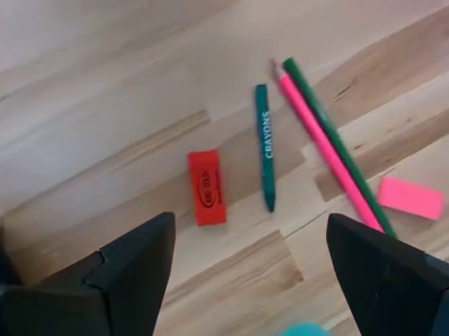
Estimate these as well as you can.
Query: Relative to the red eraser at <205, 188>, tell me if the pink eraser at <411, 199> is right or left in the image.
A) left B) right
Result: B
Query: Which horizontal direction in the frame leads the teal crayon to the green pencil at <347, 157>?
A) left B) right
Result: B
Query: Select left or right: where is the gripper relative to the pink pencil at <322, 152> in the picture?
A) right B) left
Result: B
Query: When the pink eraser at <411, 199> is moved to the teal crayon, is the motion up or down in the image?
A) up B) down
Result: A
